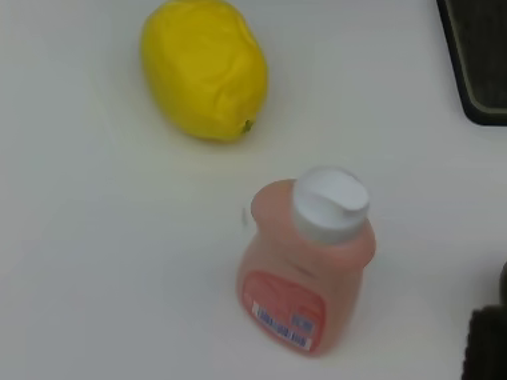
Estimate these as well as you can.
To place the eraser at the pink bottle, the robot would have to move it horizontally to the left in the image.
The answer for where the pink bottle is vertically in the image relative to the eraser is down.
